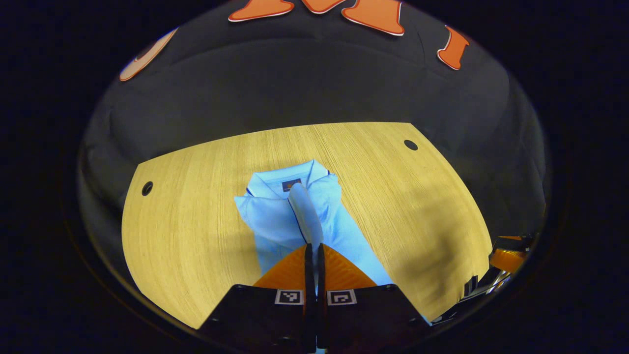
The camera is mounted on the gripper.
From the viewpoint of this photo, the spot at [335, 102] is 41.1 cm away.
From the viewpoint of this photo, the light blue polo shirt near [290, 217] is 25.6 cm away.
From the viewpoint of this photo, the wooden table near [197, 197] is 29.4 cm away.
